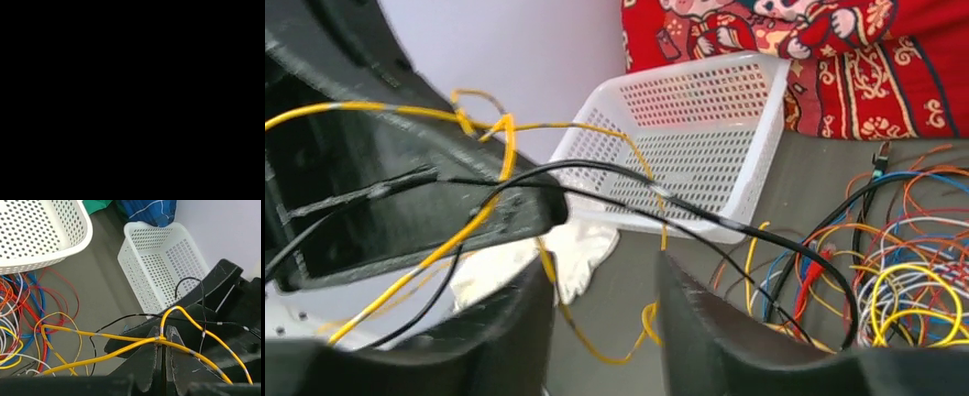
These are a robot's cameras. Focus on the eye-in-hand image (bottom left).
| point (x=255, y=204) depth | 0.611 m |
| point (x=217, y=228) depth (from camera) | 0.701 m |
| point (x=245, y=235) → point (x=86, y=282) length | 0.429 m |
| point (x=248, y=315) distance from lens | 0.178 m |
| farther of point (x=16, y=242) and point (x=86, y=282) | Point (x=86, y=282) |
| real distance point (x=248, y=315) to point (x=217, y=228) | 0.586 m |
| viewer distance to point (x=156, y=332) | 0.129 m |
